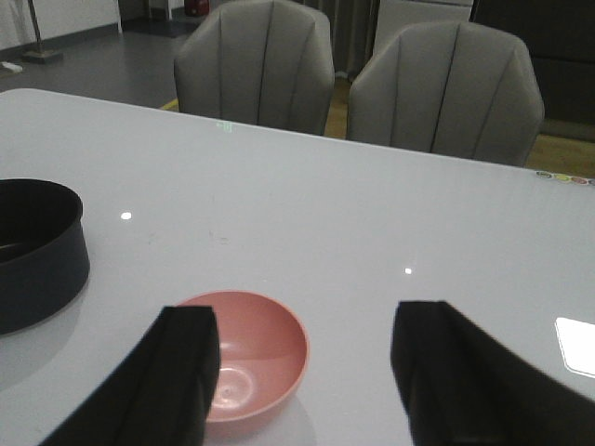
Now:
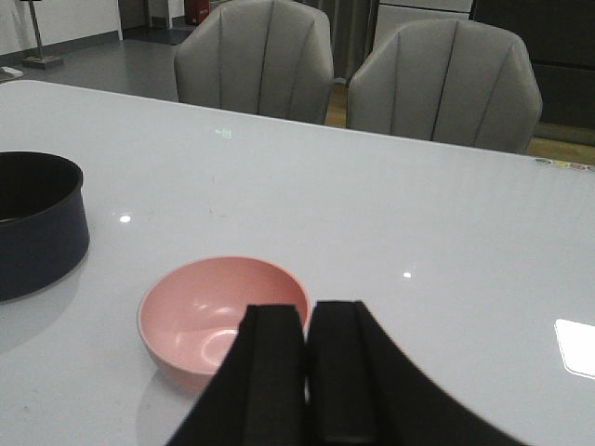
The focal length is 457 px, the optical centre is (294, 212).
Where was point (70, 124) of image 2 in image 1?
[69, 136]
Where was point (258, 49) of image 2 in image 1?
[258, 52]
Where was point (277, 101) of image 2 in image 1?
[277, 105]
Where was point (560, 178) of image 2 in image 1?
[560, 194]
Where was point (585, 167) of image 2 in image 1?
[586, 181]
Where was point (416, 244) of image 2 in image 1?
[415, 268]
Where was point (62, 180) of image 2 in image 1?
[62, 207]
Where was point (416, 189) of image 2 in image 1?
[417, 206]
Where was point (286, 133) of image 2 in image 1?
[286, 145]
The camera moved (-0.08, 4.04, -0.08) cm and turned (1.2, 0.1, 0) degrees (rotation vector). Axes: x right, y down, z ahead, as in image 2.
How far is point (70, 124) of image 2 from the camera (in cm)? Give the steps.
In image 1: (69, 136)
Lens distortion: small
Corrected for the turn = (69, 136) rotated by (-1.2, -0.1, 0) degrees = (69, 146)
Parallax in y = 146 − 124 = 22 px
Pixels from centre = 146 − 212 = -66 px
Depth = (focal length × move down − pixels from centre × move ahead) / parallax = (457 × 4.04 − (-66) × (-0.08)) / 22 = (1846.28 − 5.28) / 22 = 1841 / 22 = 83.7 cm
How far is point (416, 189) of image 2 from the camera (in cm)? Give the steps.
In image 1: (417, 206)
Lens distortion: small
Corrected for the turn = (417, 206) rotated by (-1.2, -0.1, 0) degrees = (416, 216)
Parallax in y = 216 − 189 = 27 px
Pixels from centre = 216 − 212 = 4 px
Depth = (focal length × move down − pixels from centre × move ahead) / parallax = (457 × 4.04 − 4 × (-0.08)) / 27 = (1846.28 − (-0.32)) / 27 = 1846.6 / 27 = 68.4 cm
